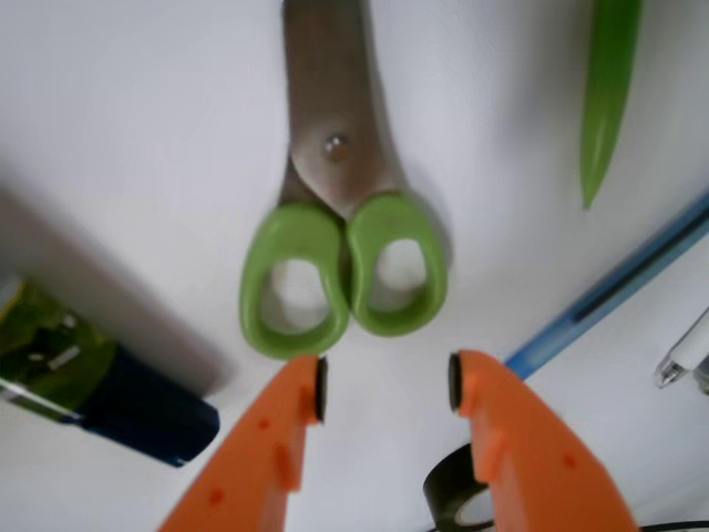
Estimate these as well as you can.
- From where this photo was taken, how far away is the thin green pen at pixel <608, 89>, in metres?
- around 0.080 m
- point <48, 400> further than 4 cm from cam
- yes
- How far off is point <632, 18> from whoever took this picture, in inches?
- around 2.8 in
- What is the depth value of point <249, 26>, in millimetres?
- around 62 mm
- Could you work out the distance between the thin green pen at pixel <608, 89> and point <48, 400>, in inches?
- around 5.0 in
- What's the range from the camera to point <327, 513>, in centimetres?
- around 17.3 cm
